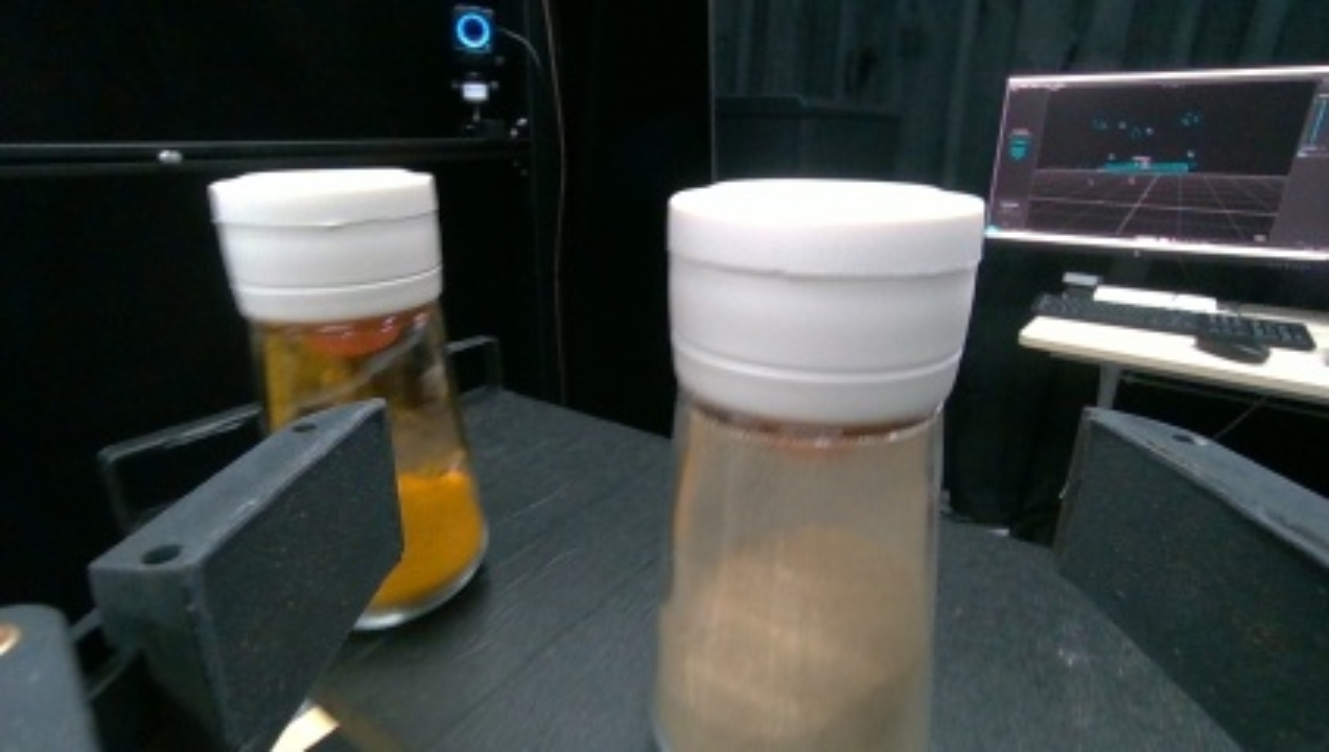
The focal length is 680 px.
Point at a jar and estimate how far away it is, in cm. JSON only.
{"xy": [324, 230], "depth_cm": 17.0}
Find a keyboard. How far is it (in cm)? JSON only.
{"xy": [1277, 333], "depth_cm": 128.3}
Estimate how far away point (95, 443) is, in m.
0.913
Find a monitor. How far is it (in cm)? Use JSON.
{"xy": [1161, 164], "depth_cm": 147.6}
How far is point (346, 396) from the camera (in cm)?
18.8
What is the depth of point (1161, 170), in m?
1.479
